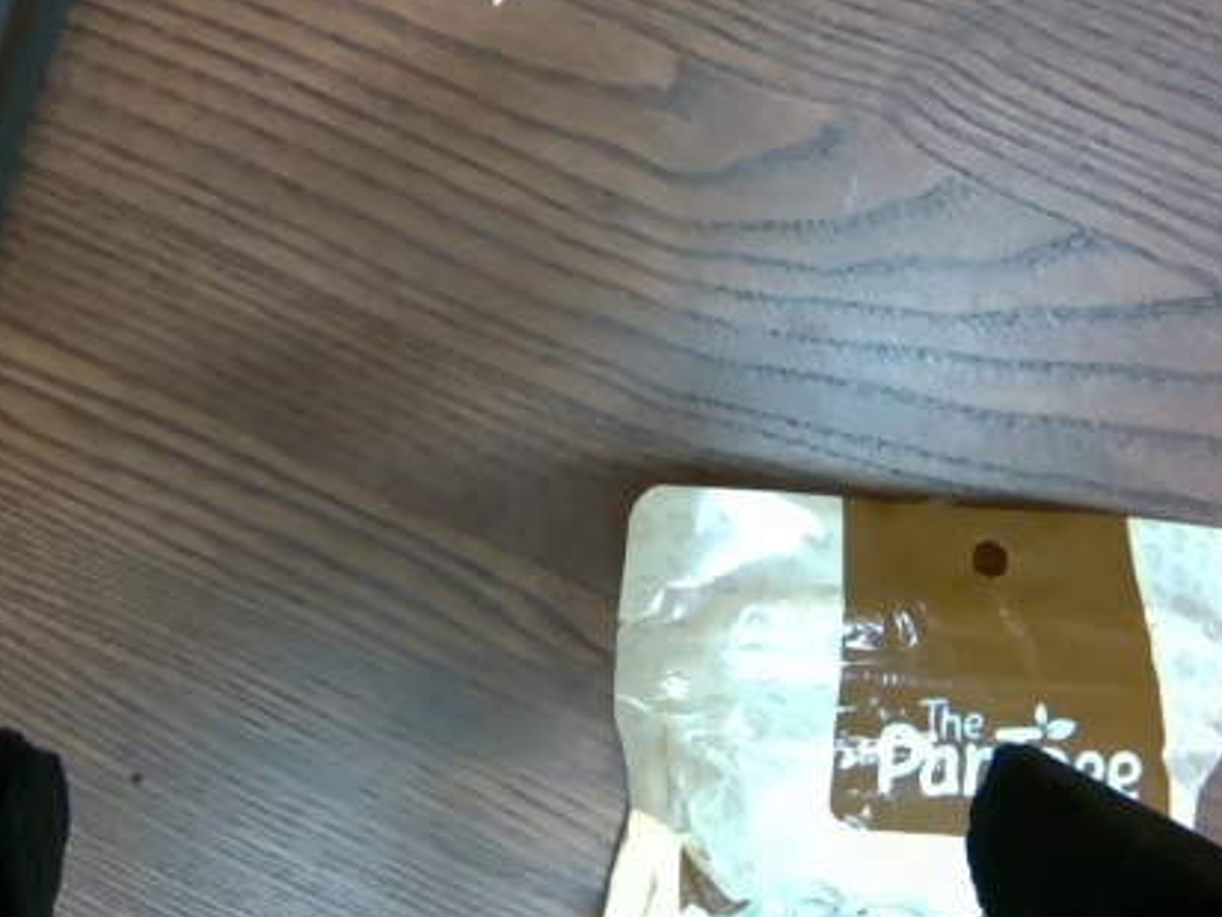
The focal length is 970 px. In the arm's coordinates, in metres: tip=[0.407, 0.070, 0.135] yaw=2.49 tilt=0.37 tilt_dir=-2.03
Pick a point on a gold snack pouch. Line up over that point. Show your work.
Gold snack pouch: at (947, 698)
Spot straight below the gripper: (542, 532)
Offset right in the image ≈ 0.082 m
Offset up in the image ≈ -0.025 m
Image right, in the arm's axes = (cos(yaw), sin(yaw)) = (cos(2.49), sin(2.49)) = (-0.795, 0.606)
Image up, in the arm's axes = (-sin(yaw), cos(yaw)) = (-0.606, -0.795)
Move = offset right × image right + offset up × image up = 0.082 × (-0.795, 0.606) + (-0.025) × (-0.606, -0.795) = (-0.050, 0.070) m
Goal = tip + move = (0.407, 0.070) + (-0.050, 0.070) = (0.357, 0.140) m
Length of the move = √((-0.050)² + 0.070²) = 0.086 m
Already lined up (within 0.02 m)? 0.086 ≥ 0.02, so no
